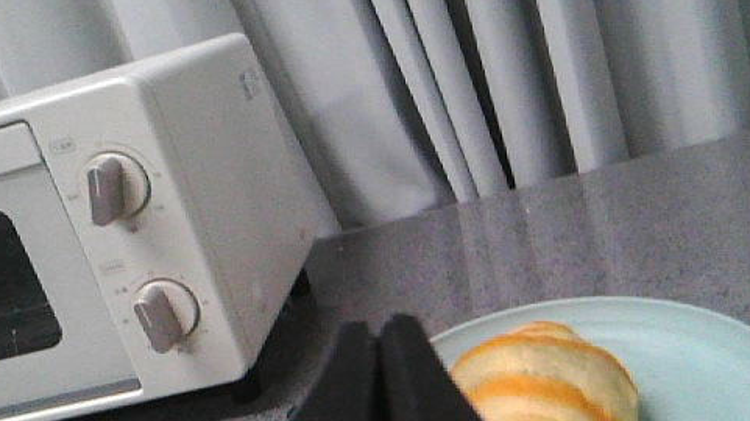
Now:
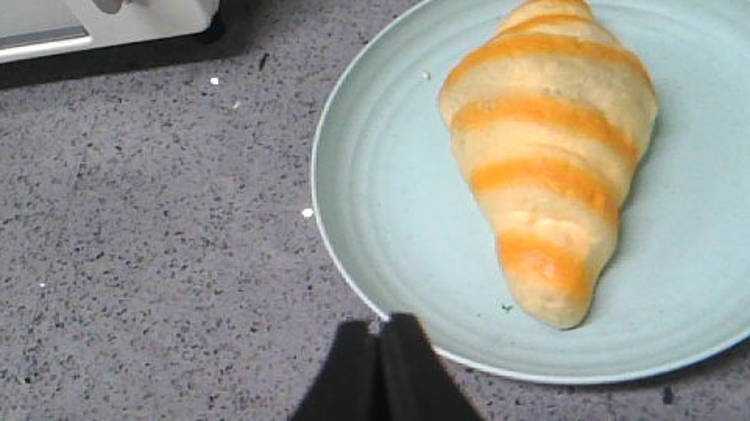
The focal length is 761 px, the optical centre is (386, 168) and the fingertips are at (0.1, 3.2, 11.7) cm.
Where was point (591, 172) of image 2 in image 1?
out of view
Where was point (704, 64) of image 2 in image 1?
[687, 376]
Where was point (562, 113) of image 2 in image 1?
[538, 385]
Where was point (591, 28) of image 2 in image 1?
[570, 336]
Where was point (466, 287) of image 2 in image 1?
out of view
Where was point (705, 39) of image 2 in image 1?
[685, 356]
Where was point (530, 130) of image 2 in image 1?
[511, 402]
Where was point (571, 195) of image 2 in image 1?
out of view
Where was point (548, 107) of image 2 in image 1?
[525, 381]
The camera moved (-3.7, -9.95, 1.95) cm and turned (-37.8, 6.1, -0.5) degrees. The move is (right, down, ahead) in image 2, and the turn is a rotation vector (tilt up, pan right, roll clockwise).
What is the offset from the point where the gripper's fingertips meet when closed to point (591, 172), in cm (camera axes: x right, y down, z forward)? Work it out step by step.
Same point in image 1: out of view, so can't triangulate
Depth by eye ~ 27.3 cm
Right of the camera = (x - centre x) * depth / focal length = (591 - 386) * 27.3 / 761 = 7.4 cm
Down from the camera = (y - centre y) * depth / focal length = (172 - 168) * 27.3 / 761 = 0.1 cm
From the fingertips = (right, down, depth) - fingertips = (7.4, 0.1, 27.3) - (0.1, 3.2, 11.7) = (7.3, -3.1, 15.6) cm
Would closing now pinch that exact spot? no
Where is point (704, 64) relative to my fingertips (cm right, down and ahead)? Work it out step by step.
Same point in image 1: (687, 376)
Lens distortion: small
Corrected for the turn = (687, 376) rotated by (37.8, -6.1, 0.5) degrees = (605, -144)
Shift in y = -144 - 64 = -208 px
Pixels from centre = -144 - 168 = -312 px
Depth = (focal length * move down - pixels from centre * move ahead) / shift = (761 * (-9.95) - (-312) * 1.95) / (-208) = (-7571.95 - (-608.4)) / (-208) = -6963.55 / (-208) = 33.5 cm
Right of the camera = (x - centre x) * depth / focal length = (704 - 386) * 33.5 / 761 = 14.0 cm
Down from the camera = (y - centre y) * depth / focal length = (64 - 168) * 33.5 / 761 = -4.6 cm
From the fingertips = (right, down, depth) - fingertips = (14.0, -4.6, 33.5) - (0.1, 3.2, 11.7) = (13.9, -7.8, 21.8) cm
Would closing now pinch that exact spot? no
